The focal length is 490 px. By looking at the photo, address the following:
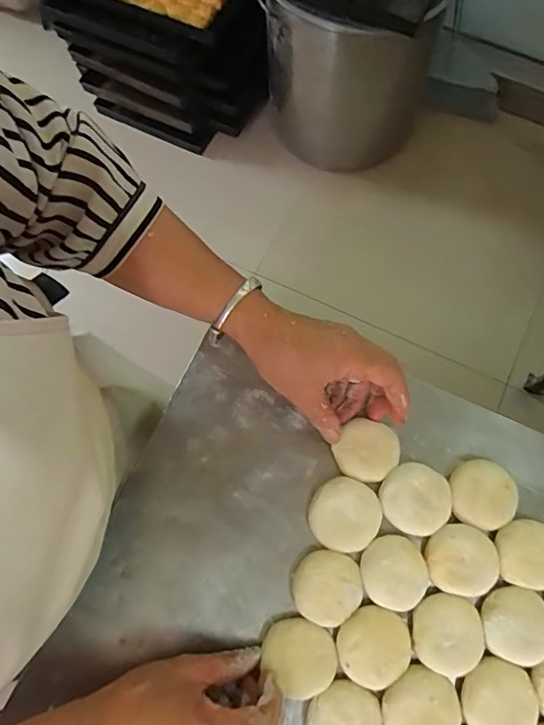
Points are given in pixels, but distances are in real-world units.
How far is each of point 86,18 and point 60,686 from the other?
5.154ft

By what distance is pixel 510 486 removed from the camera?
1.382 feet

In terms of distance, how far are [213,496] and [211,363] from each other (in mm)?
128

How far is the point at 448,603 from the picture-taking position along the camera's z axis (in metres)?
0.40

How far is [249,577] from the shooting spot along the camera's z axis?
42.4cm

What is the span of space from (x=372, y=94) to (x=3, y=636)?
4.692 feet

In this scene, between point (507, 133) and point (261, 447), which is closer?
point (261, 447)

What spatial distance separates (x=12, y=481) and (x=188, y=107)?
155.0 centimetres

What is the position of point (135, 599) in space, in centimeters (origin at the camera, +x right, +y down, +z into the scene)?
(-11.6, 20.3, 42.2)

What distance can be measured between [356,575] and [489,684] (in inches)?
5.03

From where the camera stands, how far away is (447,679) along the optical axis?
0.38 meters

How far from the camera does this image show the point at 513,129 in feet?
5.47

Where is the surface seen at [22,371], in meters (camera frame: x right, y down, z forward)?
(-0.126, 0.005, 0.254)

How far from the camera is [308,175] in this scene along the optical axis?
5.456ft

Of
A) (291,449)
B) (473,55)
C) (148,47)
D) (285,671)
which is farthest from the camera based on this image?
(473,55)

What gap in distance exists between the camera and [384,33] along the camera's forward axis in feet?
3.72

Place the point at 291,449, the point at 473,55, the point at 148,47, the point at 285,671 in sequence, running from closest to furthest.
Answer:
1. the point at 285,671
2. the point at 291,449
3. the point at 148,47
4. the point at 473,55

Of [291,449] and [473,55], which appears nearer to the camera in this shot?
[291,449]

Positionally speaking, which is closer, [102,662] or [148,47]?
[102,662]

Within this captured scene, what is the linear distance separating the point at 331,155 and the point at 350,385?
1318 mm

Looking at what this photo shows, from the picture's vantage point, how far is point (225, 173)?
1723mm

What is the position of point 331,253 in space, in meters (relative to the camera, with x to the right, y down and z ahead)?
(0.228, -0.413, 1.851)

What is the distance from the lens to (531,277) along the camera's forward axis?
1.60 metres
